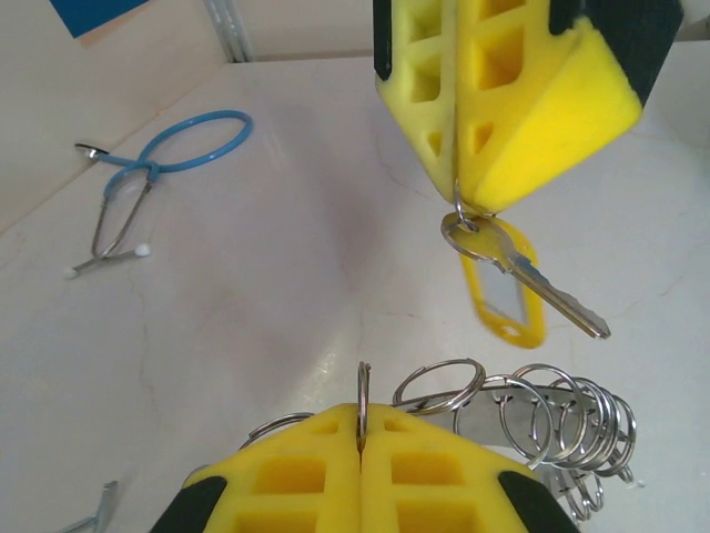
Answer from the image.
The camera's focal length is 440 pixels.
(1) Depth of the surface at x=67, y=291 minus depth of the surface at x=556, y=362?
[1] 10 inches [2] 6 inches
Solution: 2
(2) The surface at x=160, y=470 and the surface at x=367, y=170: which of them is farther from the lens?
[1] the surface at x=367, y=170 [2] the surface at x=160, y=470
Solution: 1
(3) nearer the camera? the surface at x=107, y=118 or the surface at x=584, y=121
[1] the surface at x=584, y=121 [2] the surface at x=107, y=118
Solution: 1
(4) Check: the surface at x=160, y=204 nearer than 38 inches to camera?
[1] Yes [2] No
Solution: 1
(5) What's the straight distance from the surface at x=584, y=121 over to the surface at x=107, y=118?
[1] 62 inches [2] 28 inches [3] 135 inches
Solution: 2
